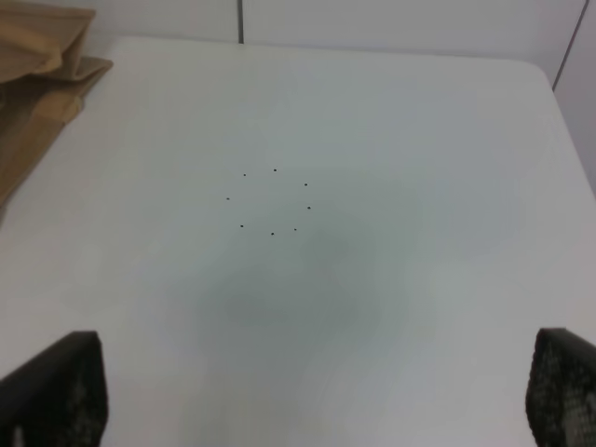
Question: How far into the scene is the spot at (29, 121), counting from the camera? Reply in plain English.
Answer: About 58.5 centimetres from the camera.

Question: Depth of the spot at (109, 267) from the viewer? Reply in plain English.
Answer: Its depth is about 47.5 centimetres.

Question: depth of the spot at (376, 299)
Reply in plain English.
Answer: 46.1 centimetres.

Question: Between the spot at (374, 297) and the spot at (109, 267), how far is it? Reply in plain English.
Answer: roughly 22.1 centimetres

